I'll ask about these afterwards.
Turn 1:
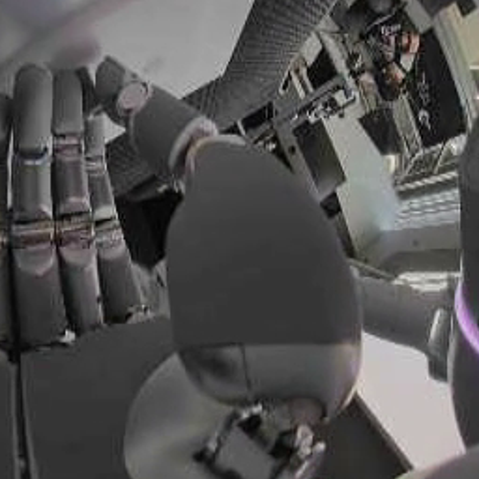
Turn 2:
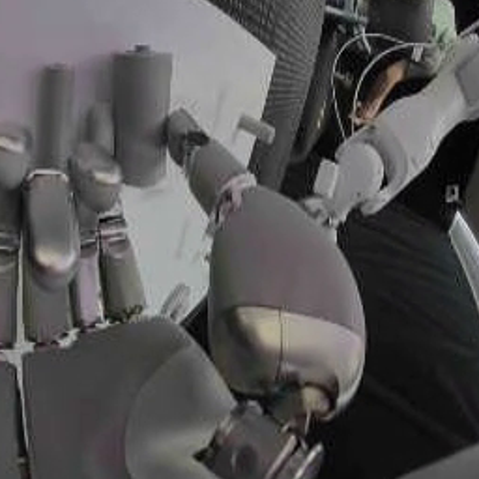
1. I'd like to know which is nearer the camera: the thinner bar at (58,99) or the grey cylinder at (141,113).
The thinner bar is nearer the lens.
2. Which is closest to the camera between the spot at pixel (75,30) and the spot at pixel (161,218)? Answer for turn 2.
The spot at pixel (75,30), I think.
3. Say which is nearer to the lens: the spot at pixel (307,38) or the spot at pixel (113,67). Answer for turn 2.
The spot at pixel (113,67) is the nearer one.
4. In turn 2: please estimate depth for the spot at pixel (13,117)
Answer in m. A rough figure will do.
The camera is 0.08 metres from the spot at pixel (13,117).
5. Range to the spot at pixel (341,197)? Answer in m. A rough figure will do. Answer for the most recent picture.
Around 0.45 metres.
